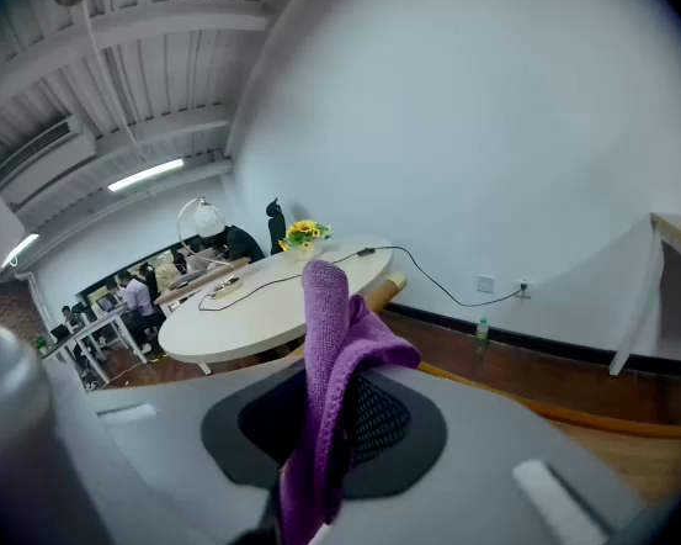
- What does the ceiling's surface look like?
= It has a ribbed, corrugated look with beams running across it.
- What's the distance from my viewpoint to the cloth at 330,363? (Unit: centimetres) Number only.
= 8.8
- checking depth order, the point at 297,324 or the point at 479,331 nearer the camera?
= point at 297,324
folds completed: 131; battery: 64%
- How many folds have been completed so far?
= So far, 131 folds have been completed.
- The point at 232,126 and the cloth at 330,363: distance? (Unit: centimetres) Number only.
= 323.3
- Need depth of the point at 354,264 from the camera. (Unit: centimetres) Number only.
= 53.9
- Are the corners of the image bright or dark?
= Mostly dark
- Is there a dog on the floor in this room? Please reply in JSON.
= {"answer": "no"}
